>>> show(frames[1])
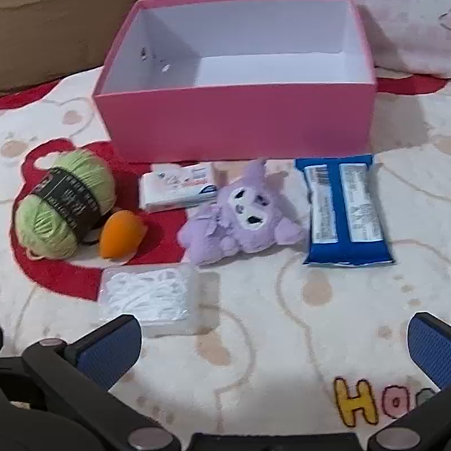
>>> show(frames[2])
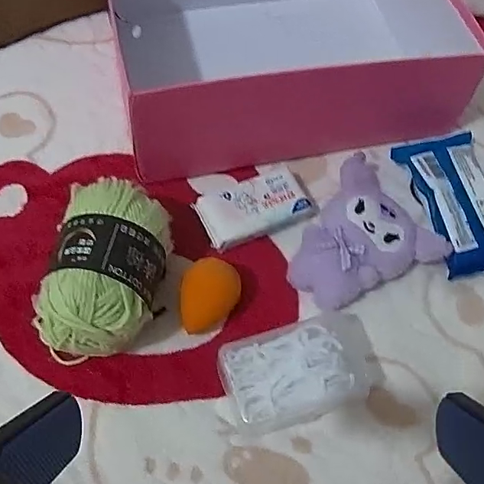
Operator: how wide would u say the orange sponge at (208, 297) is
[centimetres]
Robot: 4.3 cm
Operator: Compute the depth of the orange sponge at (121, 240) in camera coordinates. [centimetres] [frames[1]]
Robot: 39.1 cm
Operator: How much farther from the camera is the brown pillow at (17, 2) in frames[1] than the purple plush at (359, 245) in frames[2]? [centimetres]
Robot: 9.0 cm
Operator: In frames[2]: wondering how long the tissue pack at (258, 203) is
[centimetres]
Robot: 8.3 cm
